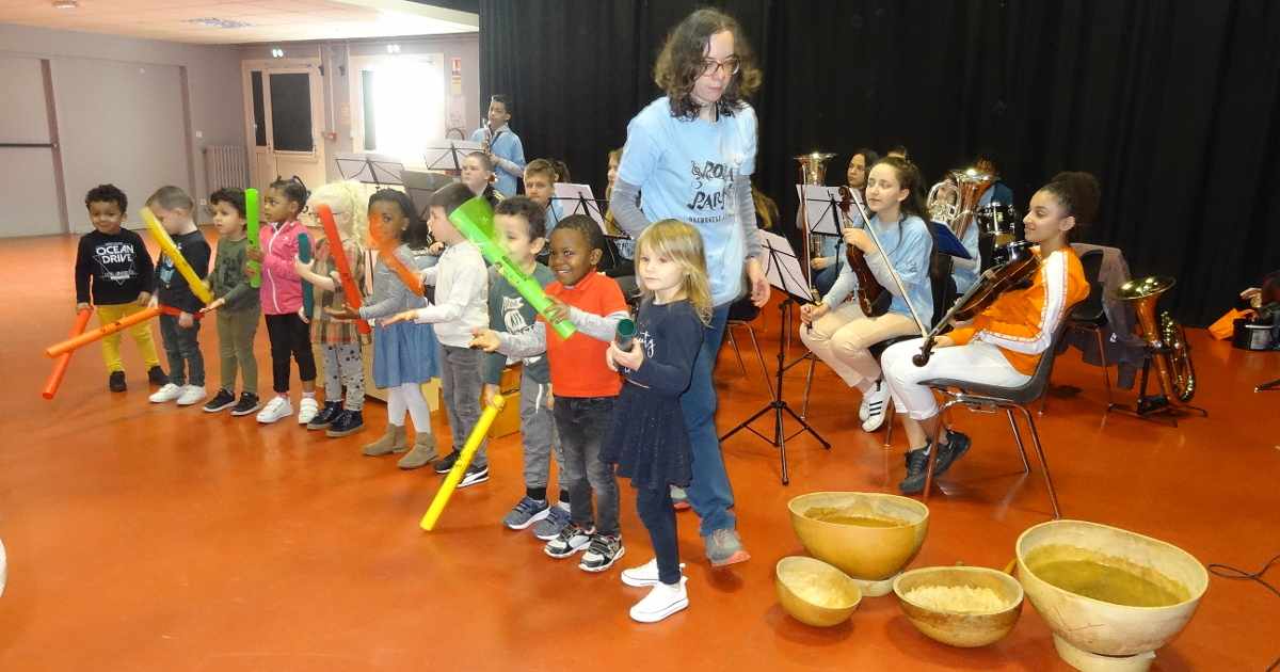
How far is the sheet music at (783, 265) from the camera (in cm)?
406.6
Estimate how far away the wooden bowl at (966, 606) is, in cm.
249.2
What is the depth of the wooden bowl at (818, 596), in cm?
268.8
